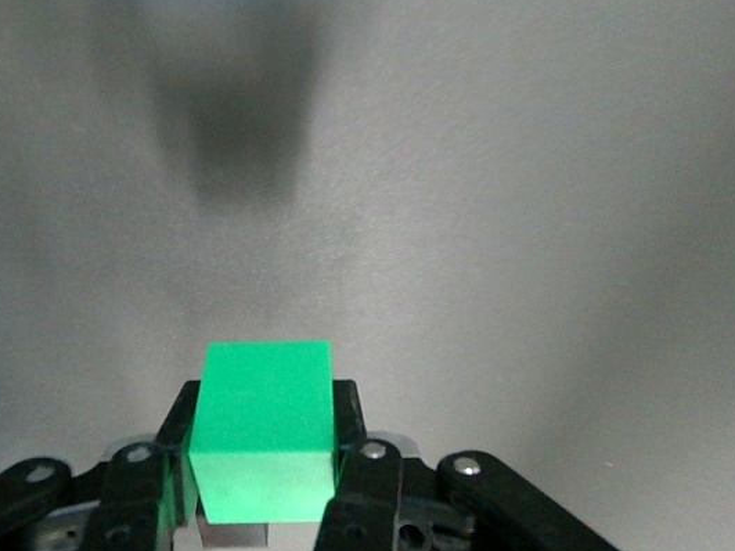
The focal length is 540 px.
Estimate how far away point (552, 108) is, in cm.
18.1
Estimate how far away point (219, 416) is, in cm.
13.3
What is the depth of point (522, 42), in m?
0.168
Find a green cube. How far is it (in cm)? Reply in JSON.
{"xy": [262, 443], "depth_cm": 12.7}
